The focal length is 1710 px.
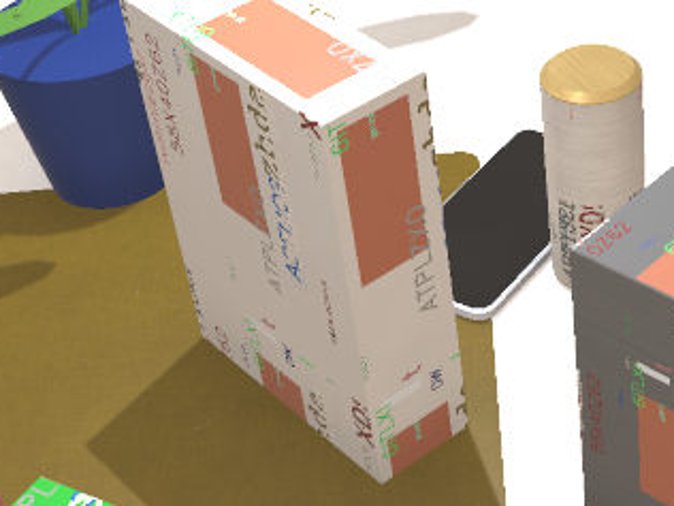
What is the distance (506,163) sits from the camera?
1.03m

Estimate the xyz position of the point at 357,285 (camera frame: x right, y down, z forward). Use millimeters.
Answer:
(9, 14, 770)

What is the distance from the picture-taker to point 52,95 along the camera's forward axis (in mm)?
989

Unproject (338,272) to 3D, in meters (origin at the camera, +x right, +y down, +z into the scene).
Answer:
(0.001, 0.009, 0.768)

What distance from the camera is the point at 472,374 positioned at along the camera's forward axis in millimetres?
899

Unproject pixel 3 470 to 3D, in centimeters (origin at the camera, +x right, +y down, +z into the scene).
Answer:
(-16.8, 11.0, 89.3)

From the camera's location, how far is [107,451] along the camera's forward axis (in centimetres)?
89.3

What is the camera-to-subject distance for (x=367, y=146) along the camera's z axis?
73.5 cm

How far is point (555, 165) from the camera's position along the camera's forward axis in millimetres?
889

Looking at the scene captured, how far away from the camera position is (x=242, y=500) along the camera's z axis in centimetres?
85.2

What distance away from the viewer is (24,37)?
1023mm

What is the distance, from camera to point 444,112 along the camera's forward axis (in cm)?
109.2
